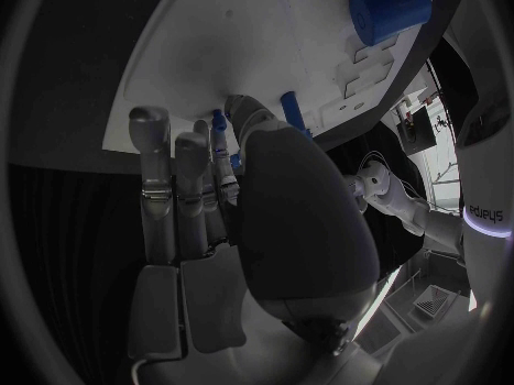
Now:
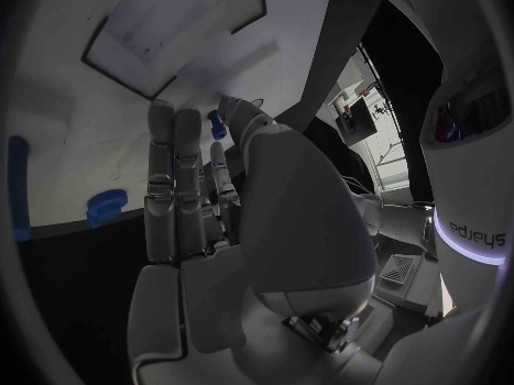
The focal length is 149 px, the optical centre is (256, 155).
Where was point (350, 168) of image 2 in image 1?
[406, 176]
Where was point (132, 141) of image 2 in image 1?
[305, 112]
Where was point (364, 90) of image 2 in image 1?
[428, 98]
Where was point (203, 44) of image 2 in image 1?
[365, 84]
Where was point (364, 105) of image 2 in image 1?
[426, 114]
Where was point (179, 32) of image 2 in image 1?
[364, 81]
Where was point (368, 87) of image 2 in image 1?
[431, 95]
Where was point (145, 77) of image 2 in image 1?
[349, 91]
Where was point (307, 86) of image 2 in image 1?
[383, 97]
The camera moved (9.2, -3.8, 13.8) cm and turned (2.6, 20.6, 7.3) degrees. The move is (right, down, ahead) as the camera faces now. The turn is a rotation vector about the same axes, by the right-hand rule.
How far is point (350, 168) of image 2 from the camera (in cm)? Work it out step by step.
Same point in image 1: (406, 176)
Lens distortion: too large to triangulate
Estimated depth: about 124.6 cm
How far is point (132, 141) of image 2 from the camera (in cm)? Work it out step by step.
Same point in image 1: (305, 112)
Lens distortion: too large to triangulate
Estimated depth: about 10.1 cm
